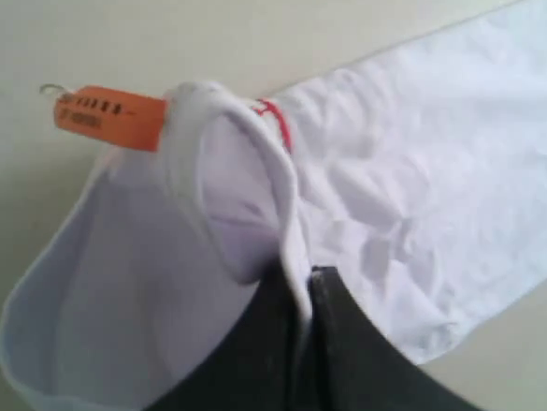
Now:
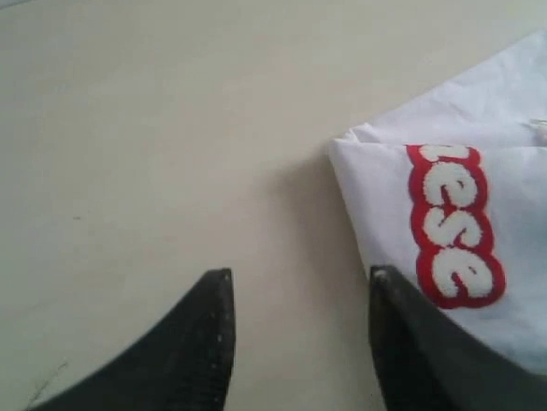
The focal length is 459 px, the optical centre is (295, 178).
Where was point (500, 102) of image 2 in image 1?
[522, 55]
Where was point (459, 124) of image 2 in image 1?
[483, 70]
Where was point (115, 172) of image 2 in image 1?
[64, 33]
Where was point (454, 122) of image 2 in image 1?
[479, 67]
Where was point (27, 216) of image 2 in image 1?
out of view
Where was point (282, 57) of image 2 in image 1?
out of view
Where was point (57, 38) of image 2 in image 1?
out of view
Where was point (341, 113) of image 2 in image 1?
[370, 25]
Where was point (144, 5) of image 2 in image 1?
out of view
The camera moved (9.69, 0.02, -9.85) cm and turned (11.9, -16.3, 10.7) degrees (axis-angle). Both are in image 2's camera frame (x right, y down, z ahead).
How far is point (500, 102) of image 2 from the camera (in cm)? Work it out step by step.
Match in image 1: (522, 55)
Lens distortion: small
With the camera's turn undone = (522, 55) rotated by (-11.9, 16.3, -10.7) degrees = (675, 80)
Shift in x = 675 - 500 = 175 px
Pixels from centre = 675 - 295 = 380 px
Depth = (focal length * move right - pixels from centre * move ahead) / shift = (459 * 9.69 - 380 * (-9.85)) / 175 = (4447.71 - (-3743)) / 175 = 8190.71 / 175 = 46.8 cm
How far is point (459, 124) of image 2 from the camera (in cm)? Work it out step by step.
Match in image 1: (483, 70)
Lens distortion: small
With the camera's turn undone = (483, 70) rotated by (-11.9, 16.3, -10.7) degrees = (630, 107)
Shift in x = 630 - 459 = 171 px
Pixels from centre = 630 - 295 = 335 px
Depth = (focal length * move right - pixels from centre * move ahead) / shift = (459 * 9.69 - 335 * (-9.85)) / 171 = (4447.71 - (-3299.75)) / 171 = 7747.46 / 171 = 45.3 cm
